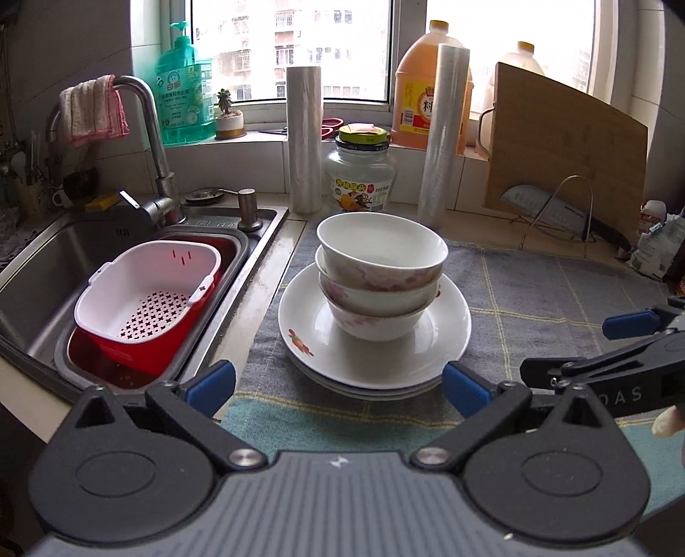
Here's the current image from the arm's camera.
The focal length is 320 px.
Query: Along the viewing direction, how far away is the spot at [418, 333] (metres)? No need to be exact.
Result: 0.30 m.
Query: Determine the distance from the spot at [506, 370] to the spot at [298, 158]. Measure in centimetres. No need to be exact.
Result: The distance is about 42 cm.
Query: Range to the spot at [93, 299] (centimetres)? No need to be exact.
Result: That's 36 cm.
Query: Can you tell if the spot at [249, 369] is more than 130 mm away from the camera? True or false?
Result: True.
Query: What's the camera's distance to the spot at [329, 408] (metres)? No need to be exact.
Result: Estimated at 0.26 m.
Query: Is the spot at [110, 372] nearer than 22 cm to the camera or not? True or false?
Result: False.
